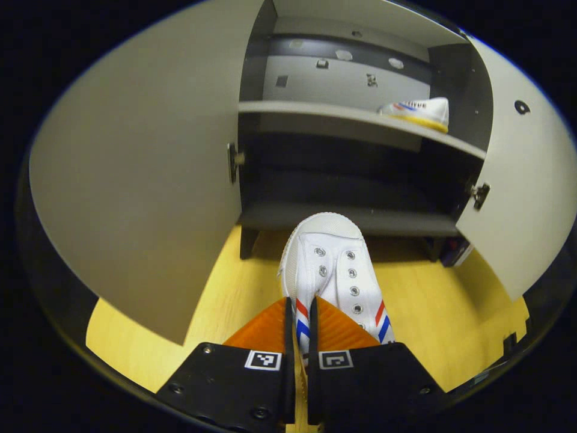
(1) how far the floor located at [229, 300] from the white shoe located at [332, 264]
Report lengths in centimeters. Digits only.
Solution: 21.0
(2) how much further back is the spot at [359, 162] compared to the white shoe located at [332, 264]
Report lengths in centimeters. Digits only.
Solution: 30.9
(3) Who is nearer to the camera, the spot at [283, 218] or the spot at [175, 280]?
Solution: spot at [175, 280]
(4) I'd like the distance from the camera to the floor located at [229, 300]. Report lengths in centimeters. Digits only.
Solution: 28.0
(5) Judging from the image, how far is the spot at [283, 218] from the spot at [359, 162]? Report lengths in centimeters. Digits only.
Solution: 31.7
